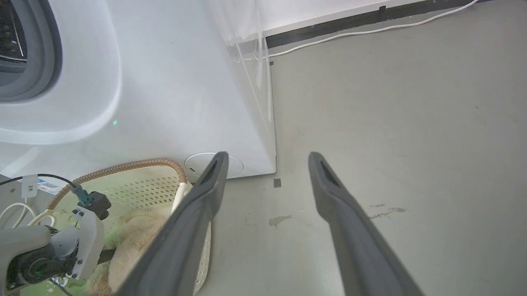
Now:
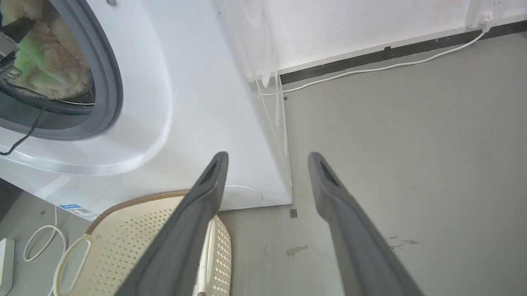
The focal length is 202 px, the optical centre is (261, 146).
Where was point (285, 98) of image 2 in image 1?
[271, 62]
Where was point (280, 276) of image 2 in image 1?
[262, 246]
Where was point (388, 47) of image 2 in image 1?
[383, 6]
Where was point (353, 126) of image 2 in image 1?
[342, 91]
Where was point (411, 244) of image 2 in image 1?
[398, 212]
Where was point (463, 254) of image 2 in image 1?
[451, 221]
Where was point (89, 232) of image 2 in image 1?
[51, 208]
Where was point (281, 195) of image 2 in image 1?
[264, 165]
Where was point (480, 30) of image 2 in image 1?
out of view
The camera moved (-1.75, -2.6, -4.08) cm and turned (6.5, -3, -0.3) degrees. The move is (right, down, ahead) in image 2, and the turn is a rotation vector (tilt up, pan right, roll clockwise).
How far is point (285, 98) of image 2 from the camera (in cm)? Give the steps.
In image 1: (271, 62)
Lens distortion: small
Corrected for the turn = (271, 62) rotated by (-6.5, 3, 0.3) degrees = (281, 88)
Parallax in y = 88 - 98 = -10 px
Pixels from centre = 88 - 146 = -58 px
Depth = (focal length * move down - pixels from centre * move ahead) / parallax = (202 * (-2.6) - (-58) * (-4.08)) / (-10) = (-525.2 - 236.64) / (-10) = -761.84 / (-10) = 76.2 cm
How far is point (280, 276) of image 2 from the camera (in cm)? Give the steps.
In image 1: (262, 246)
Lens distortion: small
Corrected for the turn = (262, 246) rotated by (-6.5, 3, 0.3) degrees = (272, 277)
Parallax in x = 272 - 280 = -8 px, too small to triangulate
Estimated depth ~ 40.3 cm
